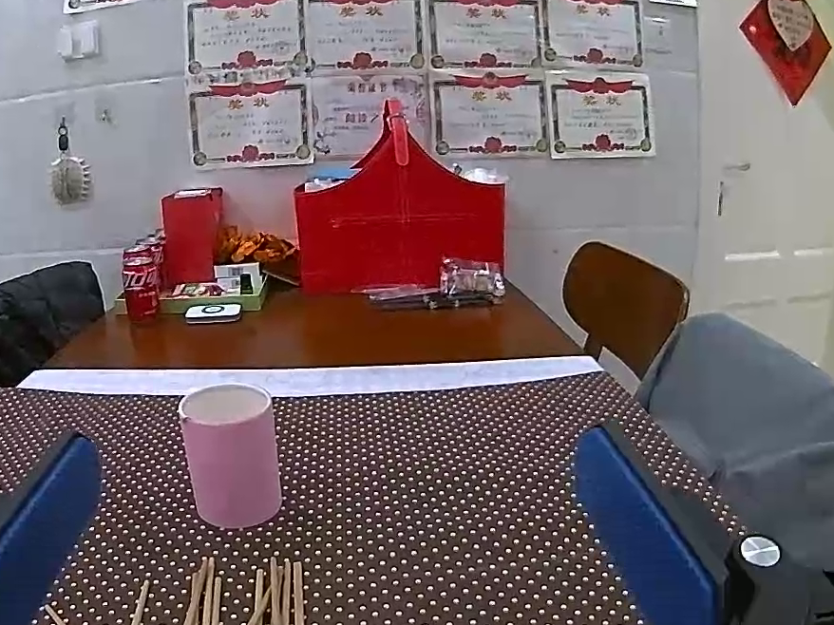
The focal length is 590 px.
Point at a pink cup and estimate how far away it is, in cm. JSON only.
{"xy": [227, 424], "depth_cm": 44.4}
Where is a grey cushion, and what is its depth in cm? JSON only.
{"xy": [791, 449], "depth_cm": 44.5}
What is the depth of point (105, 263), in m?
1.328
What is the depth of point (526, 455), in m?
0.542
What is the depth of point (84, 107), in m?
1.244
